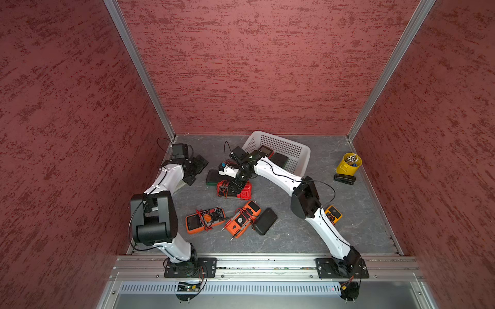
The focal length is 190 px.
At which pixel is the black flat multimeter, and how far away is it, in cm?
(266, 219), 85.6 cm
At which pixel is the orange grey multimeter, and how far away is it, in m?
(199, 222), 0.829 m
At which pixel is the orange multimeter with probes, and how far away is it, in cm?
(243, 217), 84.6 cm
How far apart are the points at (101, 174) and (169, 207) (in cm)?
41.1
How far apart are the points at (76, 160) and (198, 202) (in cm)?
50.6
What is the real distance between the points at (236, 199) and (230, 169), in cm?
19.5
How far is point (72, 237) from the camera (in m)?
0.582
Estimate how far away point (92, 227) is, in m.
0.651
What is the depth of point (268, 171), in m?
0.675
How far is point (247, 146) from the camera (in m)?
1.061
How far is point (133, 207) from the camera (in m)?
0.459
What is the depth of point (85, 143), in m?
0.625
